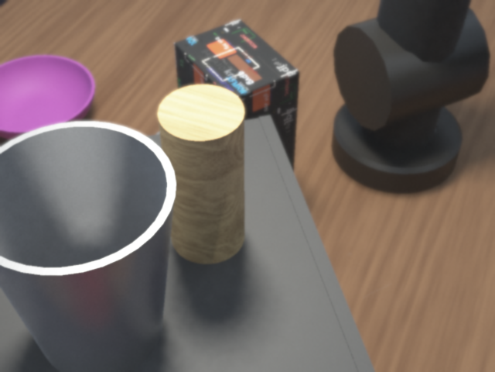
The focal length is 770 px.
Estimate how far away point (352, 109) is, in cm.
73.1
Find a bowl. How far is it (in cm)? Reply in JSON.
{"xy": [42, 94], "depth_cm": 85.1}
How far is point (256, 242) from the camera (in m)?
0.406
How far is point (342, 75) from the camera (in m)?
0.728
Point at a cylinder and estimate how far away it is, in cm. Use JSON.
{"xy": [205, 170], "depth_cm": 34.8}
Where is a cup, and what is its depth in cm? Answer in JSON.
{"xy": [81, 221], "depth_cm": 36.0}
